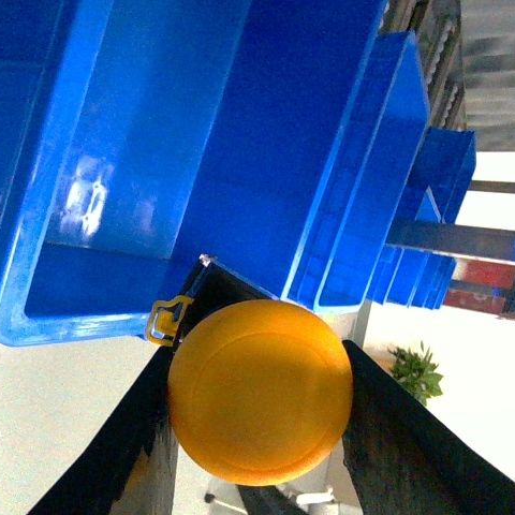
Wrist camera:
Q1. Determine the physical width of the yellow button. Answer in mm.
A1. 33 mm

